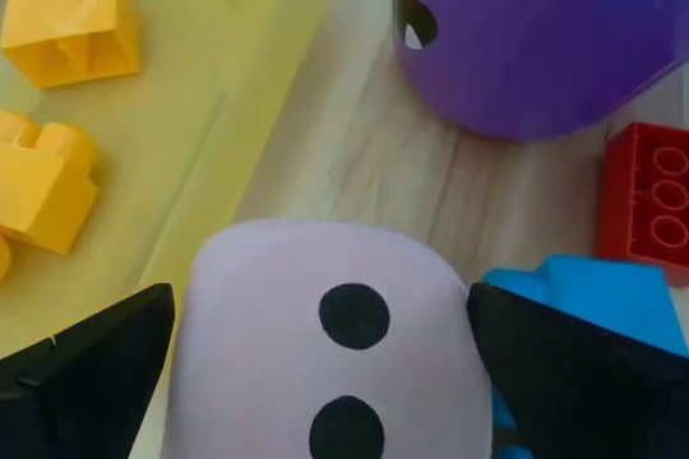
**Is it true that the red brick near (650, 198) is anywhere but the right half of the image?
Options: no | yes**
no

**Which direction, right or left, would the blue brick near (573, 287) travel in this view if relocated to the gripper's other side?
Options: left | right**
left

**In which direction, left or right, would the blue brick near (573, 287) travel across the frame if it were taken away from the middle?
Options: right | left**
right

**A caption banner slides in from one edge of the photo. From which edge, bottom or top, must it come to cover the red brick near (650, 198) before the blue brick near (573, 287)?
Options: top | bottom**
top

